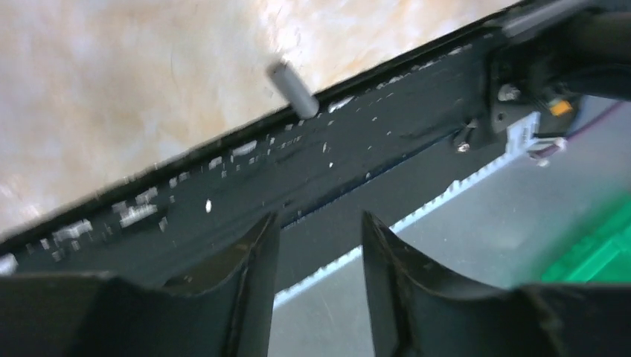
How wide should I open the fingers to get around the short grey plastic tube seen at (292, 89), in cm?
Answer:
1.4 cm.
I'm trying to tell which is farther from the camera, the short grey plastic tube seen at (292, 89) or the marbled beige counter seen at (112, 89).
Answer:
The short grey plastic tube.
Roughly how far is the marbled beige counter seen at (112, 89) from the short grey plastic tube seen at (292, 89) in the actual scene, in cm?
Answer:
8.5 cm.
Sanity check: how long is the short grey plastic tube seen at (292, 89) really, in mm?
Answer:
37 mm.
